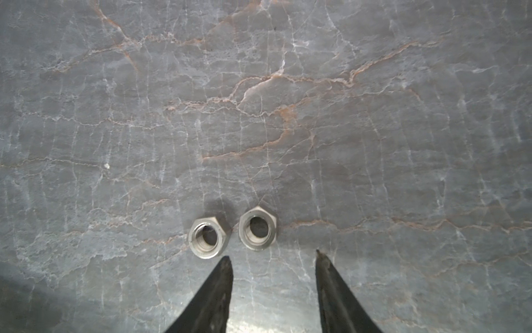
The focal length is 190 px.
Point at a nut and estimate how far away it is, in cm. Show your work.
Position in the image: (209, 232)
Edges: (191, 227), (224, 248)
Apparent span = √((224 - 191)² + (248 - 227)²) = 39 px
Actual span ≈ 2.5 cm
Distance = focal length · actual span / apparent span = 190 · 2.5 / 39 = 12.2 cm
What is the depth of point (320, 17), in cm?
13.4
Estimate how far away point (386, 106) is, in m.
0.124
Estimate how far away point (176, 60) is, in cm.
14.4
